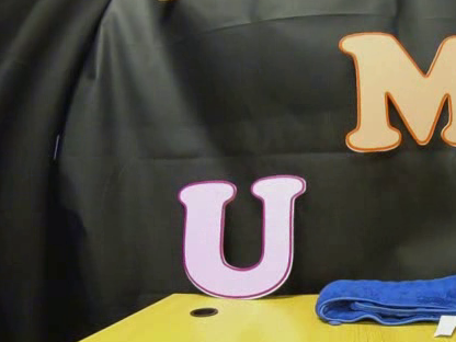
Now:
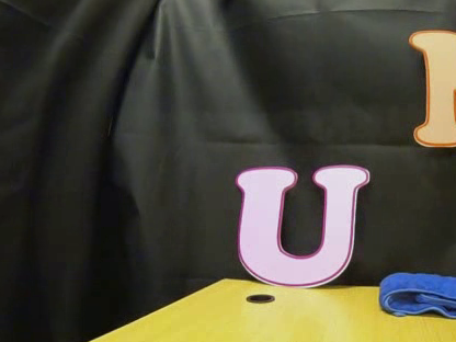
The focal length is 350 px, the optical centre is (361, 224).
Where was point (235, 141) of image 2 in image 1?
[175, 157]
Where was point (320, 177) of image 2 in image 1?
[258, 188]
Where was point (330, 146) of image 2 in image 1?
[266, 156]
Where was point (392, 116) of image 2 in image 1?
[326, 123]
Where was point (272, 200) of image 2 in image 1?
[213, 213]
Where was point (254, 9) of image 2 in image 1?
[191, 22]
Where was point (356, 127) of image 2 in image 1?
[291, 136]
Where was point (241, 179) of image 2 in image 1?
[183, 194]
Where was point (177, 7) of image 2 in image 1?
[117, 24]
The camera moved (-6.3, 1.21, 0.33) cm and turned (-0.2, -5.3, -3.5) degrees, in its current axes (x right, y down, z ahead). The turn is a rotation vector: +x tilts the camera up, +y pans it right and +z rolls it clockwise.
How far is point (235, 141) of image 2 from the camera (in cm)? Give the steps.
In image 1: (175, 157)
Lens distortion: too large to triangulate
Depth ≈ 75.0 cm
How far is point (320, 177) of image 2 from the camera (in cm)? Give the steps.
In image 1: (258, 188)
Lens distortion: too large to triangulate
Depth ≈ 74.4 cm
